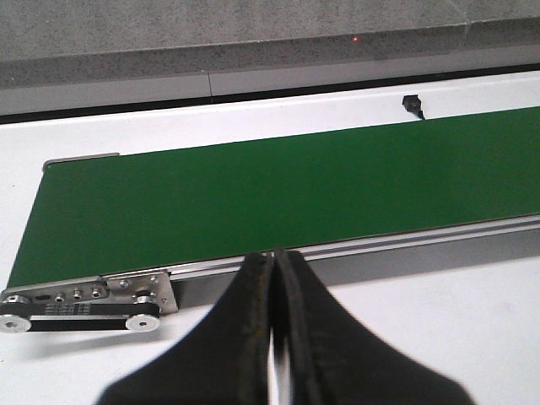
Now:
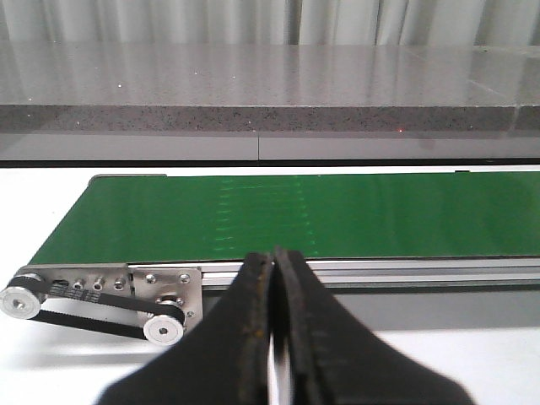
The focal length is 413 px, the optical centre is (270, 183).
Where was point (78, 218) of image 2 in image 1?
[43, 222]
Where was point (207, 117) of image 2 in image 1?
[151, 61]
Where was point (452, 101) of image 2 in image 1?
[405, 20]
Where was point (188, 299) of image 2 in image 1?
[160, 292]
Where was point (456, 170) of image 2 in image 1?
[407, 90]
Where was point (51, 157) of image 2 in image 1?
out of view
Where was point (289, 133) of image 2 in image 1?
[240, 68]
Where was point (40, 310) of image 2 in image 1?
[32, 322]
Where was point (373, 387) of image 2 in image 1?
on the gripper
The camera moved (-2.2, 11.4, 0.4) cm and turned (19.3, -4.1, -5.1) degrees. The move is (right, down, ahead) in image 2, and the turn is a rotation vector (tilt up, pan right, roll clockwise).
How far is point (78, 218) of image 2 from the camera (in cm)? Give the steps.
Same point in image 1: (43, 222)
Lens distortion: small
With the camera's turn undone = (43, 222) rotated by (-19.3, 4.1, 5.1) degrees = (54, 347)
Disparity in y = 347 - 218 = 129 px
Pixels from centre = 347 - 183 = 164 px
Depth = (focal length × move down - pixels from centre × move ahead) / disparity = (413 × 11.4 - 164 × 0.4) / 129 = (4708.2 - 65.6) / 129 = 4642.6 / 129 = 36.0 cm
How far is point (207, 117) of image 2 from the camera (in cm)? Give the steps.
Same point in image 1: (151, 61)
Lens distortion: small
With the camera's turn undone = (151, 61) rotated by (-19.3, 4.1, 5.1) degrees = (192, 196)
Disparity in y = 196 - 117 = 79 px
Pixels from centre = 196 - 183 = 13 px
Depth = (focal length × move down - pixels from centre × move ahead) / disparity = (413 × 11.4 - 13 × 0.4) / 79 = (4708.2 - 5.2) / 79 = 4703 / 79 = 59.5 cm
